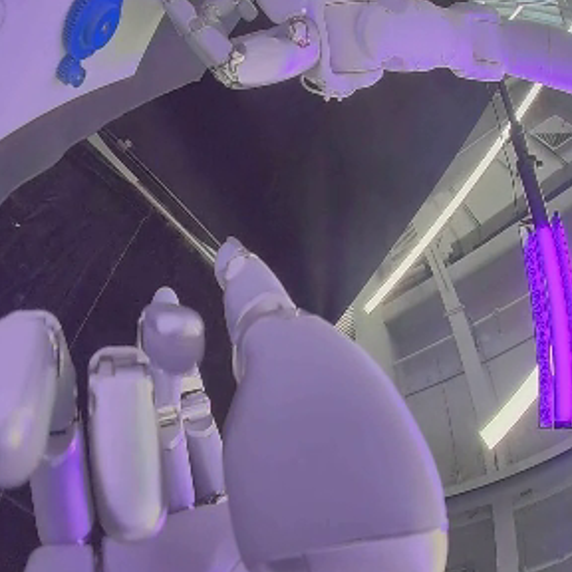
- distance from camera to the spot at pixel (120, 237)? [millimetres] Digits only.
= 717
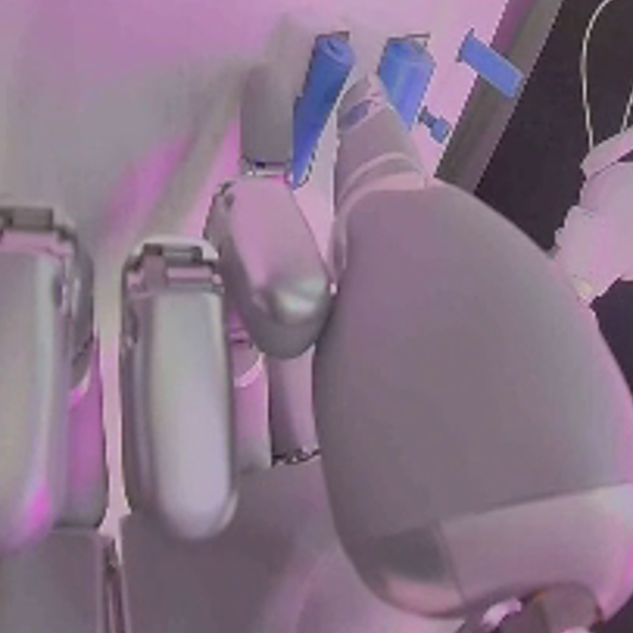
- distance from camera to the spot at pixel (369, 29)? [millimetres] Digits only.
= 151
